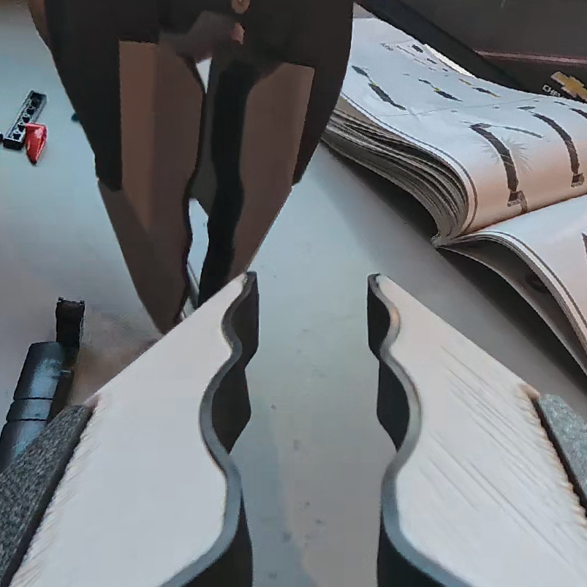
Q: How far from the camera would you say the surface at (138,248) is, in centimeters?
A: 19.3
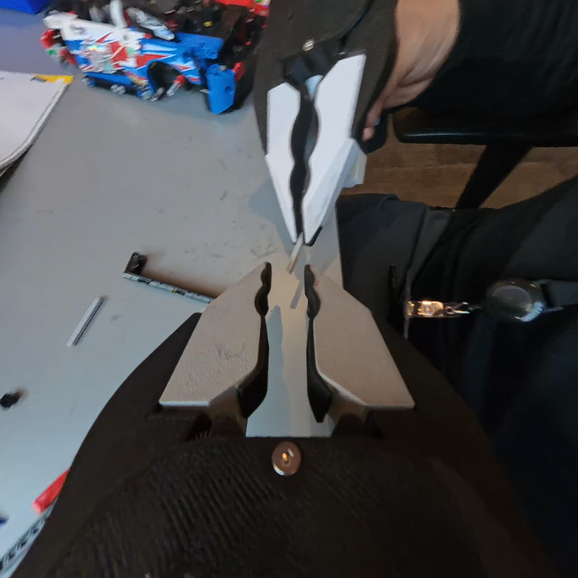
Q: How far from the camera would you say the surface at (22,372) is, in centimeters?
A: 18.3
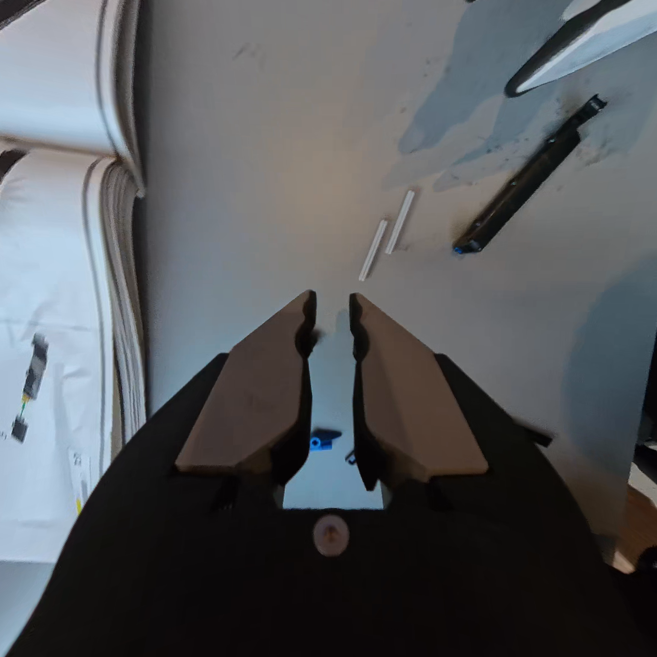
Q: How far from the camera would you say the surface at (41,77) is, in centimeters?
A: 13.9
